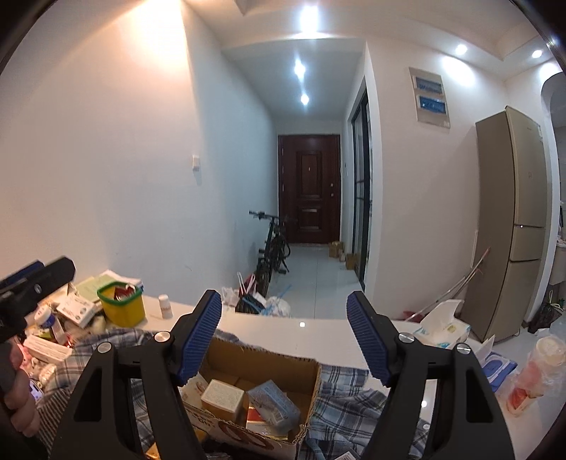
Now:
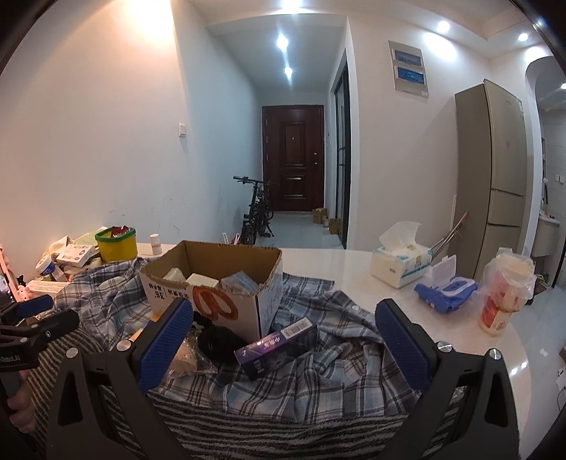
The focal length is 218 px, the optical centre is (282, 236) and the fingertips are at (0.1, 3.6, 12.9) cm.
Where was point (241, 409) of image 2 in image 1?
out of view
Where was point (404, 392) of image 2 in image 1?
out of view
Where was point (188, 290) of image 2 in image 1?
[213, 419]
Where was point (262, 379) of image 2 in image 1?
out of view
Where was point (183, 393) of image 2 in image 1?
out of view
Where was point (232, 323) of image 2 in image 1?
[265, 450]
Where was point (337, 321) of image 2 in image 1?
[374, 427]
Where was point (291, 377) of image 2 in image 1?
out of view
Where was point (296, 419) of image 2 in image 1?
out of view
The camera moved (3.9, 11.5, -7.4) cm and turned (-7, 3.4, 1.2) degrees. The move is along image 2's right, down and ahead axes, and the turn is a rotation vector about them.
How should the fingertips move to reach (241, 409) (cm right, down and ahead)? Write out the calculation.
Match in image 1: out of view, so can't triangulate
Estimated depth ≈ 17.7 cm
Right of the camera ≈ -4.4 cm
Down from the camera ≈ 18.6 cm
From the fingertips = (right, down, depth) − fingertips = (-4.4, 18.6, 17.7) − (0.1, 3.6, 12.9) = (-4.5, 15.0, 4.8) cm
Between the fingers? no
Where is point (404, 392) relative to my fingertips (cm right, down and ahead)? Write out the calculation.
Match in image 1: out of view, so can't triangulate
Estimated depth ≈ 16.3 cm
Right of the camera ≈ 13.3 cm
Down from the camera ≈ 17.1 cm
From the fingertips = (right, down, depth) − fingertips = (13.3, 17.1, 16.3) − (0.1, 3.6, 12.9) = (13.2, 13.5, 3.4) cm
Between the fingers? no
